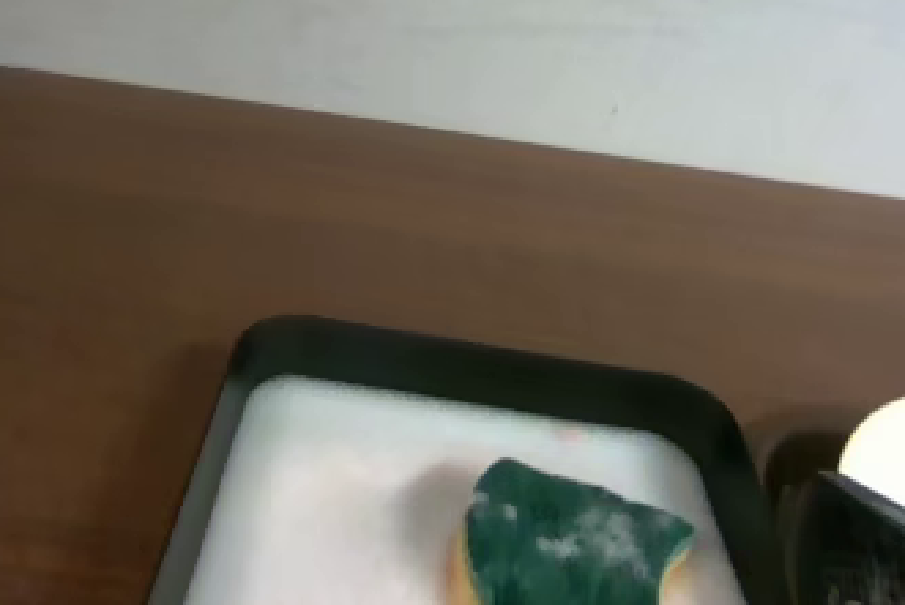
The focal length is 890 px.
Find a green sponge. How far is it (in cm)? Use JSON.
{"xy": [567, 551], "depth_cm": 26.5}
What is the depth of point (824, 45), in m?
0.54
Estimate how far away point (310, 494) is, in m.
0.30
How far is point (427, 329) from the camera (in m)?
0.40
